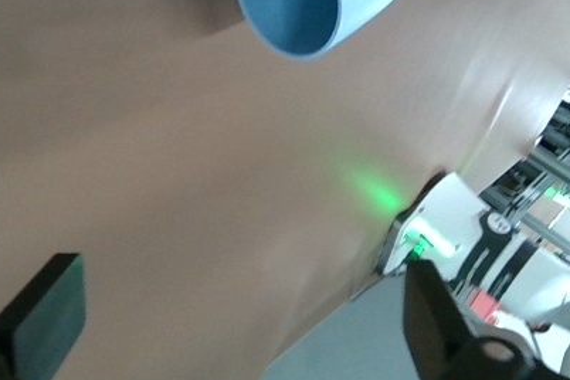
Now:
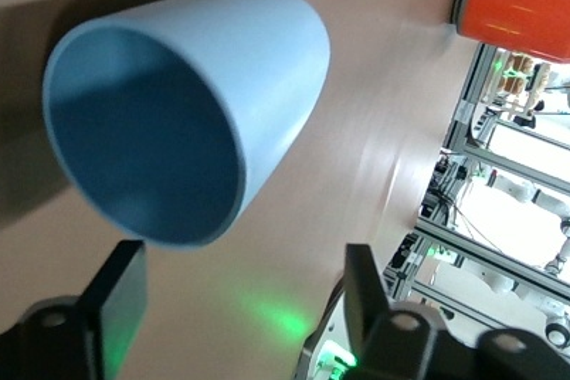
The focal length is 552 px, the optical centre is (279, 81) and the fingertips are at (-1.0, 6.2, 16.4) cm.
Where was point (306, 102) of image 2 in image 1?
out of view
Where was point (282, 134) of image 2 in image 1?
[369, 3]
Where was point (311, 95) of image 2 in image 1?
out of view
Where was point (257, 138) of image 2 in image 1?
out of view
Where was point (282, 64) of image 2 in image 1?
out of view
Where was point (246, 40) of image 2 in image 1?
out of view
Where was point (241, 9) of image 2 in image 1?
out of view
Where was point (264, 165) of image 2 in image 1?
[354, 16]
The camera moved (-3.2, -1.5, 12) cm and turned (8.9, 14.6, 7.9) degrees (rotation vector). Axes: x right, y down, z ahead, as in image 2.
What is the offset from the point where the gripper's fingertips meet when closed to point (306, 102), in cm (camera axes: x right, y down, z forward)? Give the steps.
Match in image 1: out of view, so can't triangulate
Estimated depth ≈ 22.3 cm
Right of the camera = (x - centre x) * depth / focal length = (306 - 279) * 22.3 / 552 = 1.1 cm
Down from the camera = (y - centre y) * depth / focal length = (102 - 81) * 22.3 / 552 = 0.8 cm
Offset = (right, down, depth) - fingertips = (1.1, 0.8, 22.3) - (-1.0, 6.2, 16.4) = (2.1, -5.4, 5.9) cm
Would the fingertips close on that exact spot? no
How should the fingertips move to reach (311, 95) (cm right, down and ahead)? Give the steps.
Match in image 1: out of view, so can't triangulate
Estimated depth ≈ 22.9 cm
Right of the camera = (x - centre x) * depth / focal length = (311 - 279) * 22.9 / 552 = 1.3 cm
Down from the camera = (y - centre y) * depth / focal length = (95 - 81) * 22.9 / 552 = 0.6 cm
Offset = (right, down, depth) - fingertips = (1.3, 0.6, 22.9) - (-1.0, 6.2, 16.4) = (2.3, -5.6, 6.5) cm
Would the fingertips close on that exact spot? no
